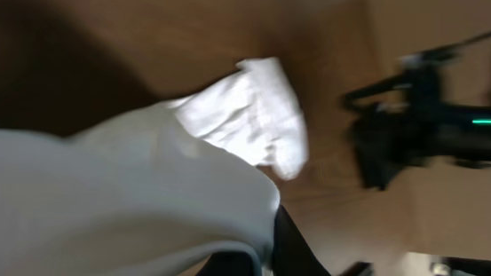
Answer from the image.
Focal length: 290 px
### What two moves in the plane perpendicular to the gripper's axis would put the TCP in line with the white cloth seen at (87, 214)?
Left by 120 mm, down by 75 mm

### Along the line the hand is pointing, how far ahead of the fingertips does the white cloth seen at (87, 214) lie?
About 77 mm

